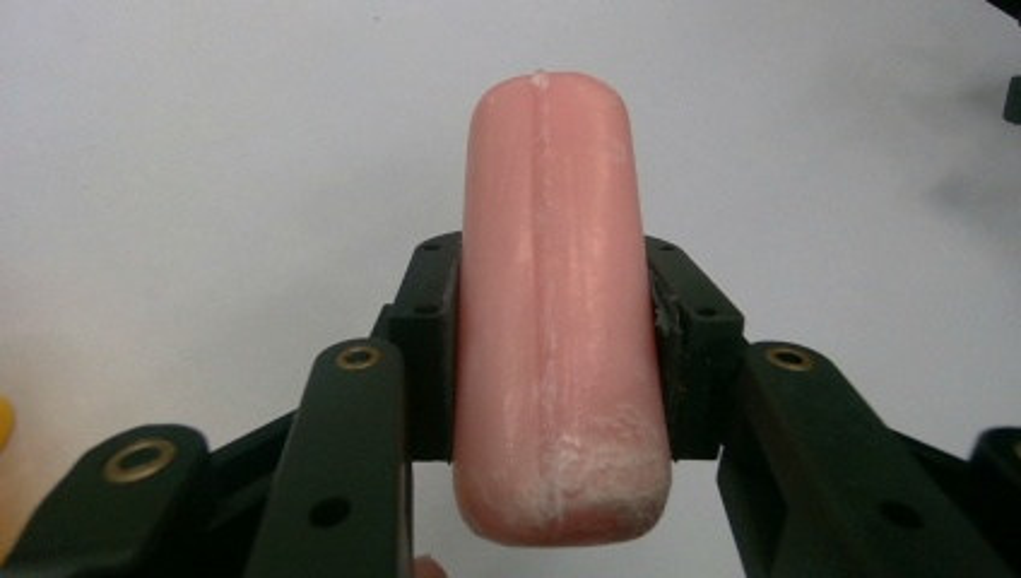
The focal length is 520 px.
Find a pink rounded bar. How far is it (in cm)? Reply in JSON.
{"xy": [562, 446], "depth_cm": 7.4}
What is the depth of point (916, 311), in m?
0.23
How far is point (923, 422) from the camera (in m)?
0.21
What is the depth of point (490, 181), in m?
0.09
